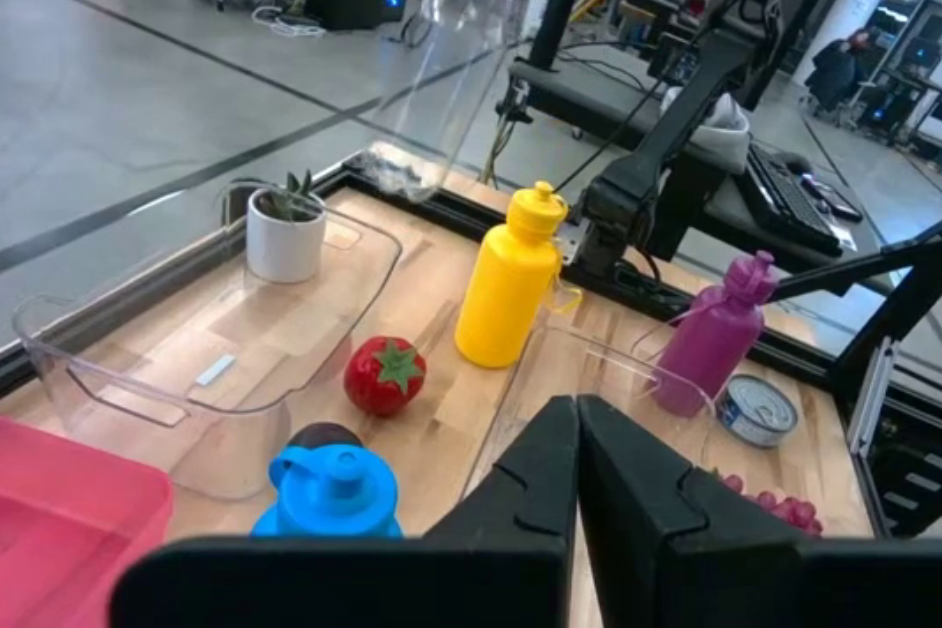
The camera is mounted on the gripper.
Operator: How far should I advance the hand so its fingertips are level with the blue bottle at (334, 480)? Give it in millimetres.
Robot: Around 88mm.
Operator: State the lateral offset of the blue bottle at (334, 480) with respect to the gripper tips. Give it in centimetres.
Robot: Left 8.4cm.
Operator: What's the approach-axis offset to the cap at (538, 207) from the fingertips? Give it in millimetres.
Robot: Around 407mm.
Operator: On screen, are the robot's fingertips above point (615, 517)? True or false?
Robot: True.
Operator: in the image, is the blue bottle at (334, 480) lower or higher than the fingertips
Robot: Lower.
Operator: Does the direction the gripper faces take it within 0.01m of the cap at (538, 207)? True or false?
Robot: False.
